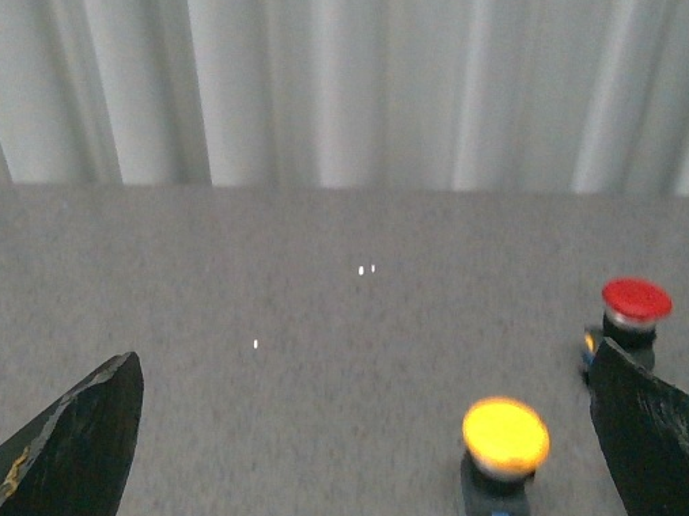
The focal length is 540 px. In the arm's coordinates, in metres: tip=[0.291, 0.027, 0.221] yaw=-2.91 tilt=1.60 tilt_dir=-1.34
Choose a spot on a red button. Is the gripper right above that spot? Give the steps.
Red button: at (635, 312)
Spot straight below the gripper: below the picture
Gap right in the picture ~ 0.179 m
Gap up in the picture ~ 0.182 m
Picture right, in the arm's axes = (cos(yaw), sin(yaw)) = (cos(-2.91), sin(-2.91)) = (-0.973, -0.230)
Picture up, in the arm's axes = (-sin(yaw), cos(yaw)) = (0.230, -0.973)
Move = gap right * picture right + gap up * picture up = 0.179 * (-0.973, -0.230) + 0.182 * (0.230, -0.973) = (-0.132, -0.218) m
New position = tip + move = (0.291, 0.027) + (-0.132, -0.218) = (0.159, -0.191) m
Length of the move = sqrt((-0.132)**2 + (-0.218)**2) = 0.255 m
Lined up (within 0.02 m)? 0.255 >= 0.02, so no
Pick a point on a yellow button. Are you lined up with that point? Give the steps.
Yellow button: at (503, 462)
Spot straight below the gripper: below the picture
Gap right in the picture ~ 0.072 m
Gap up in the picture ~ 0.086 m
Picture right, in the arm's axes = (cos(yaw), sin(yaw)) = (cos(-2.91), sin(-2.91)) = (-0.973, -0.230)
Picture up, in the arm's axes = (-sin(yaw), cos(yaw)) = (0.230, -0.973)
Move = gap right * picture right + gap up * picture up = 0.072 * (-0.973, -0.230) + 0.086 * (0.230, -0.973) = (-0.050, -0.100) m
New position = tip + move = (0.291, 0.027) + (-0.050, -0.100) = (0.241, -0.073) m
Length of the move = sqrt((-0.050)**2 + (-0.100)**2) = 0.112 m
Lined up (within 0.02 m)? 0.112 >= 0.02, so no
